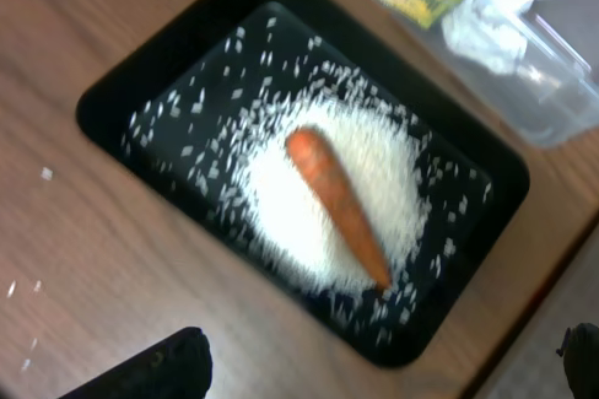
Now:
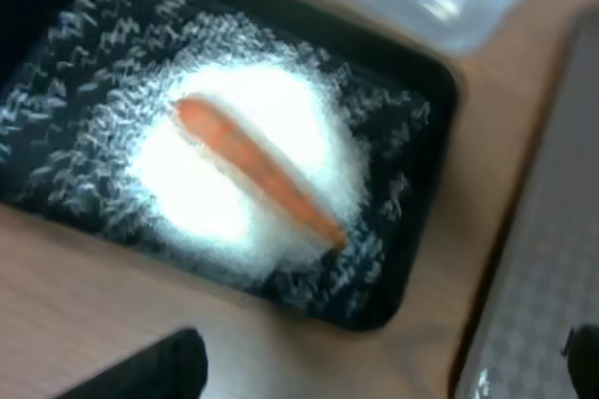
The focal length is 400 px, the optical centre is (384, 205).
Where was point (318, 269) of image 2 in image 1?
[360, 299]
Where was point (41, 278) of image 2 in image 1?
[152, 243]
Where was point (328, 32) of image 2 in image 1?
[426, 102]
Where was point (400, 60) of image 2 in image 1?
[479, 143]
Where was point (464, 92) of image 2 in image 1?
[527, 180]
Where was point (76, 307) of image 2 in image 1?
[170, 274]
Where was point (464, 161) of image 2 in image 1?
[510, 241]
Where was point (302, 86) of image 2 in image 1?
[388, 142]
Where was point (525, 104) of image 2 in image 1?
[580, 205]
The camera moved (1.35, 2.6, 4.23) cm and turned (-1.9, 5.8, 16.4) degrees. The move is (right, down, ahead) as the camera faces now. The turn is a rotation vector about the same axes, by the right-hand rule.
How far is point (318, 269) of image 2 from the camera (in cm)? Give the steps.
In image 1: (360, 299)
Lens distortion: small
Corrected for the turn = (360, 299) rotated by (1.9, -5.8, -16.4) degrees = (346, 295)
Disparity in x = 346 - 318 = 28 px
Pixels from centre = 346 - 384 = -38 px
Depth = (focal length * move right - pixels from centre * move ahead) / disparity = (400 * 1.35 - (-38) * 4.23) / 28 = (540 - (-160.74)) / 28 = 700.74 / 28 = 25.0 cm
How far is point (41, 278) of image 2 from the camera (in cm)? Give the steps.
In image 1: (152, 243)
Lens distortion: too large to triangulate
Estimated depth ~ 21.6 cm
